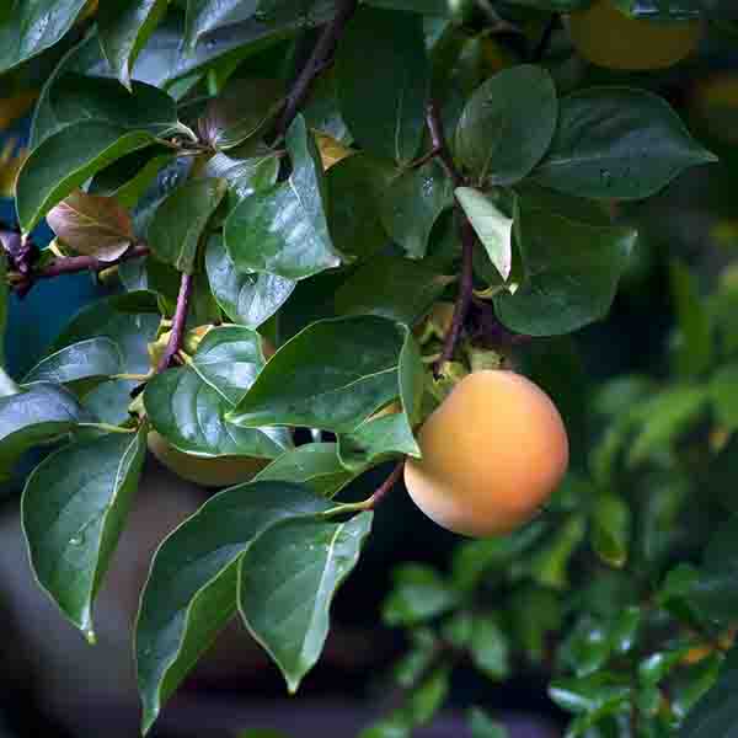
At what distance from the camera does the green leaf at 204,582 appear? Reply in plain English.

In camera coordinates, the green leaf at 204,582 has a depth of 68.0 centimeters.

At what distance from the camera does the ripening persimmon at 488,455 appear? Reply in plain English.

In camera coordinates, the ripening persimmon at 488,455 has a depth of 71.1 centimeters.

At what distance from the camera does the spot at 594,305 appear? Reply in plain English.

In camera coordinates, the spot at 594,305 has a depth of 72.6 centimeters.

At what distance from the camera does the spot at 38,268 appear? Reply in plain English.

In camera coordinates, the spot at 38,268 has a depth of 80.3 centimeters.

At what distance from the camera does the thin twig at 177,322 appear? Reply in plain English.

In camera coordinates, the thin twig at 177,322 has a depth of 75.4 centimeters.

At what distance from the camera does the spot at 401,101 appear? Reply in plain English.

In camera coordinates, the spot at 401,101 has a depth of 76.1 centimeters.

